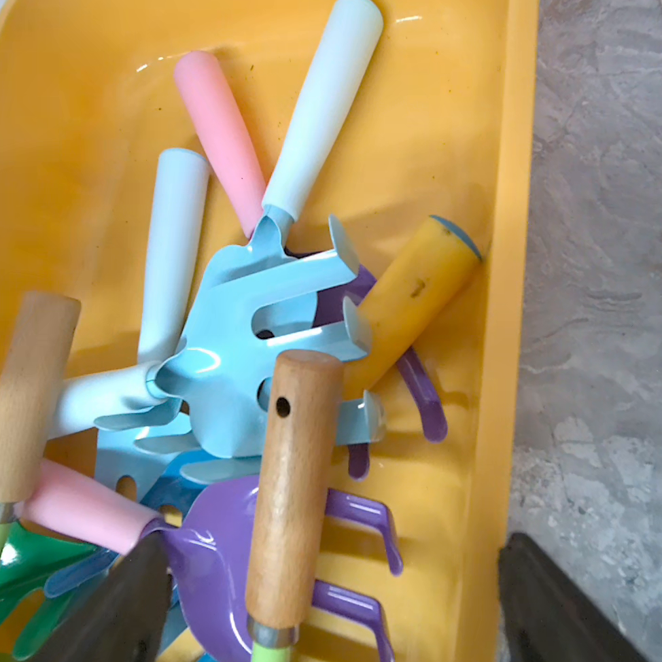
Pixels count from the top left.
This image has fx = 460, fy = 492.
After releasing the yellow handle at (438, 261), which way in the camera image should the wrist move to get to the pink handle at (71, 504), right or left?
Left

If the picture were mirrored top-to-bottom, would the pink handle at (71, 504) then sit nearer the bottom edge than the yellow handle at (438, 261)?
No

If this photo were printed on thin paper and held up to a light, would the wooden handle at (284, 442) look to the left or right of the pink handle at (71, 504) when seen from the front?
Right

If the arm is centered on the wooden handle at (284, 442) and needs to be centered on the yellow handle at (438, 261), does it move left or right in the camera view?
Right

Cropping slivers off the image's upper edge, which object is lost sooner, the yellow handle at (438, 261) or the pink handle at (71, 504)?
The yellow handle

